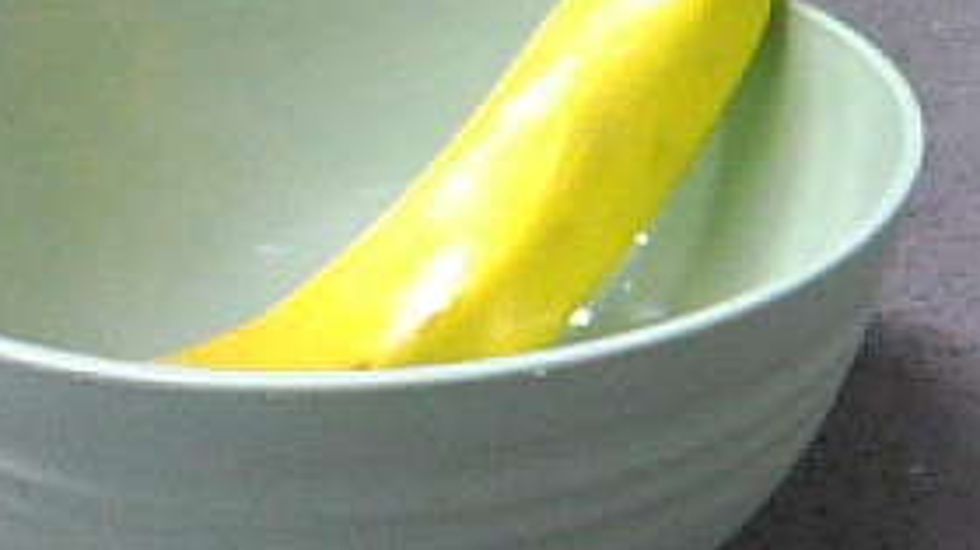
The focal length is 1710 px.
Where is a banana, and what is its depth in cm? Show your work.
Pixel: (477, 267)
Edges: (466, 120), (607, 271)
Span in the image = √((607 - 466)² + (271 - 120)²) = 207 px
Physical span ≈ 4.3 cm
Distance = focal length × physical span / span in the image = 1710 × 4.3 / 207 = 35.5 cm
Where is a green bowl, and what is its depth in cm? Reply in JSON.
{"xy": [96, 155], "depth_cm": 36.7}
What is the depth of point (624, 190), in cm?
34.6
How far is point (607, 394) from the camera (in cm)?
23.6
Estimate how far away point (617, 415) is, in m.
0.240
